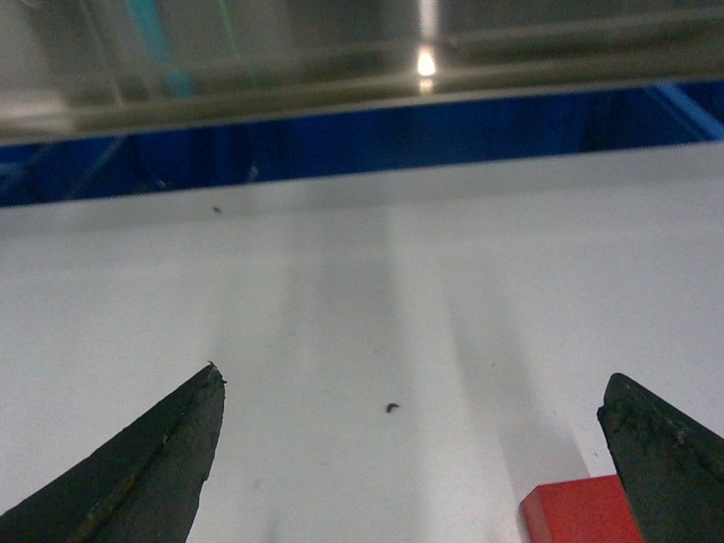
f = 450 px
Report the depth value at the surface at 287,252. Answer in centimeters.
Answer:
30.9
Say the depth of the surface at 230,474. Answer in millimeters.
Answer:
220
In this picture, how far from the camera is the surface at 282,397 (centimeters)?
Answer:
24.3
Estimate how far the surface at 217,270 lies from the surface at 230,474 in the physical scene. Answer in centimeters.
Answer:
13.7
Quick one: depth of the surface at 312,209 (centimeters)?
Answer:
33.3
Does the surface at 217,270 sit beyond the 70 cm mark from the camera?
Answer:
No.
